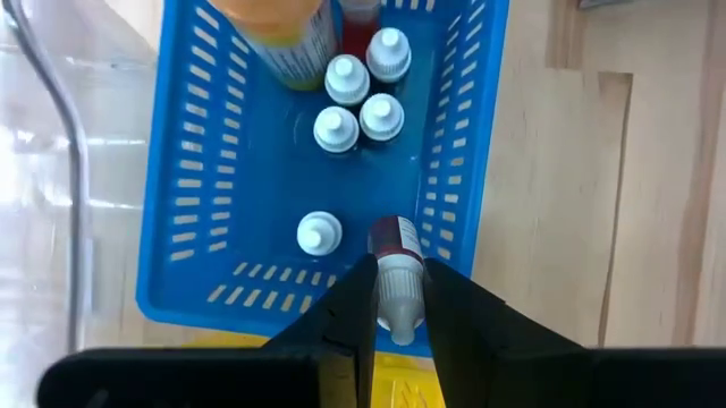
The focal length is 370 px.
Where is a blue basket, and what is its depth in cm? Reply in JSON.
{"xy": [243, 173], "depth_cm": 17.6}
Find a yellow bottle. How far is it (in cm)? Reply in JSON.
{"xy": [286, 27], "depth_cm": 10.6}
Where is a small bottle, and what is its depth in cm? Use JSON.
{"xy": [394, 247], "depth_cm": 11.3}
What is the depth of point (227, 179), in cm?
16.6
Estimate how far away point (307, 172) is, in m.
0.178
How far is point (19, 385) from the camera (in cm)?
18.8
